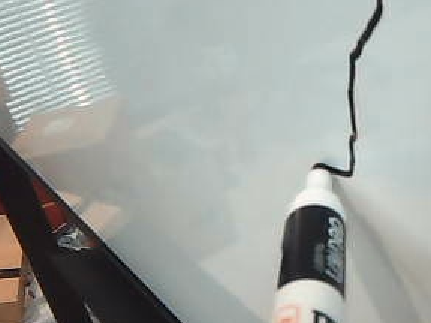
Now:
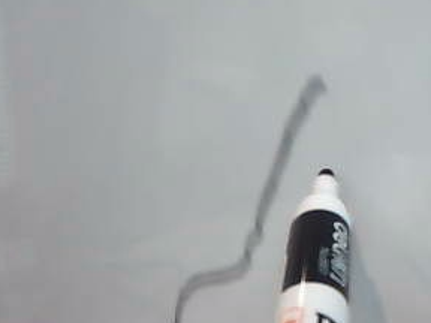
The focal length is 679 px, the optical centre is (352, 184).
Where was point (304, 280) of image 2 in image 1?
moved
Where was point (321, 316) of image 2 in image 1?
moved
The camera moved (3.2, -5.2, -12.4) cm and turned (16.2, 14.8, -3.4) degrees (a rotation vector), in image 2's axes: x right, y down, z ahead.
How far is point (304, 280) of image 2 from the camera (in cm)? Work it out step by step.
In image 1: it moved, so can't triangulate
Depth ~ 12.2 cm
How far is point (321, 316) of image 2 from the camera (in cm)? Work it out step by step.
In image 1: it moved, so can't triangulate
Depth ~ 11.4 cm
